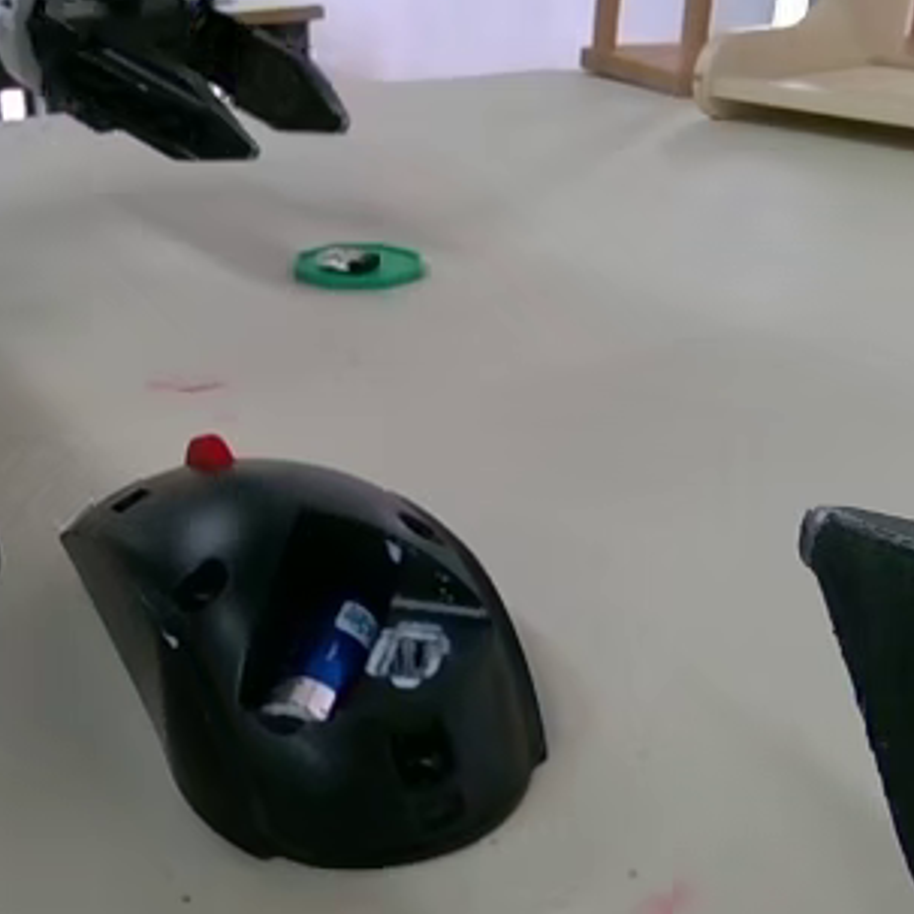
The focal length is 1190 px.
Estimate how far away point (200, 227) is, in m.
0.510
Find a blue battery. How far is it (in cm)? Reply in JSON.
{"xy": [336, 650], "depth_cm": 18.3}
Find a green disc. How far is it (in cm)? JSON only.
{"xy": [351, 263], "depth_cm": 44.4}
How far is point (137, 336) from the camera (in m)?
0.389
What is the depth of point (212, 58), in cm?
47.5
